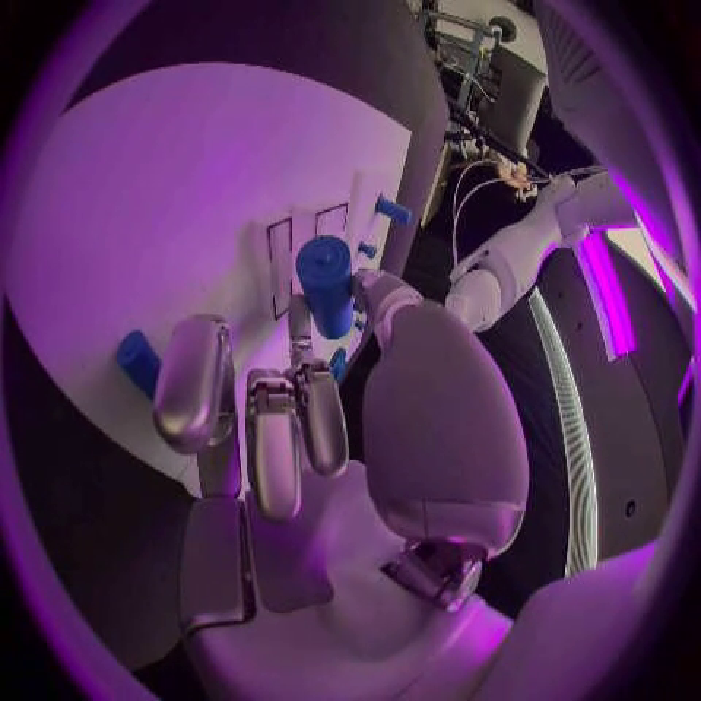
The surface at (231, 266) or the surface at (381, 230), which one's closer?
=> the surface at (231, 266)
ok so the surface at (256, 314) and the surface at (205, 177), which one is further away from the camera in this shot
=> the surface at (256, 314)
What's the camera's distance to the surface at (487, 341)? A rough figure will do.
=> approx. 59 inches
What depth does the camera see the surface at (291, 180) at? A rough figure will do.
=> approx. 4 inches
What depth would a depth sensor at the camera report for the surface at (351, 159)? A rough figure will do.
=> approx. 5 inches
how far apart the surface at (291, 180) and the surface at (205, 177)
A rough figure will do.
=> approx. 2 inches
